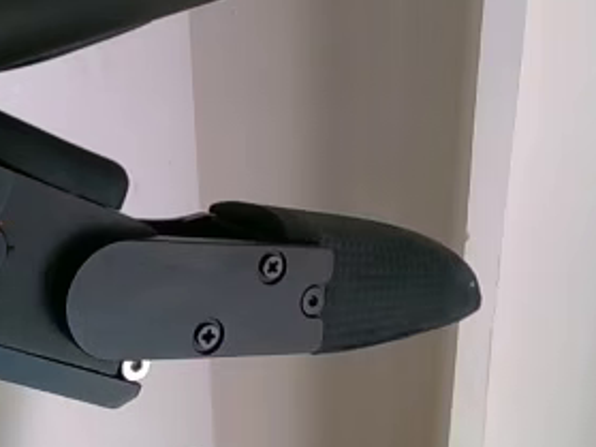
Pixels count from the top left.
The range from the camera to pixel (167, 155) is 550 millimeters.
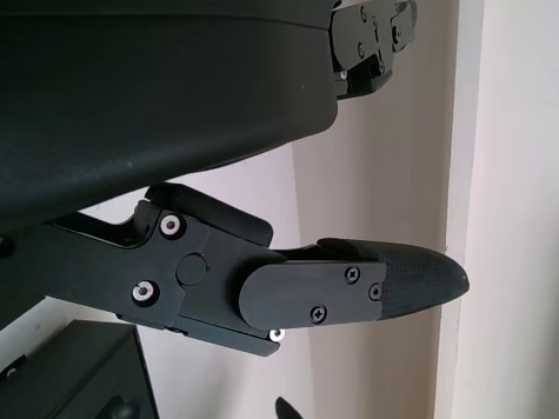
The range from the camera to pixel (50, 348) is 196 millimeters.
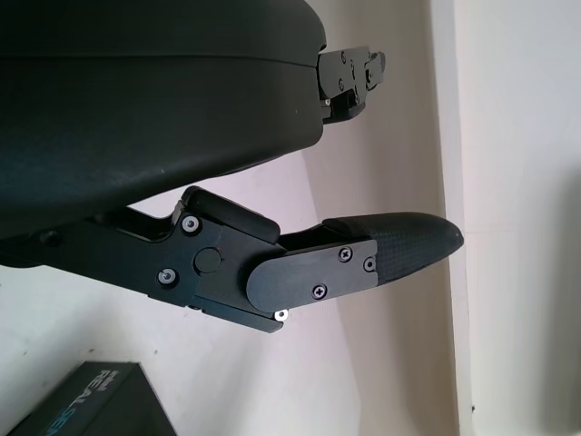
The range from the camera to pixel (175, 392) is 245 millimeters.
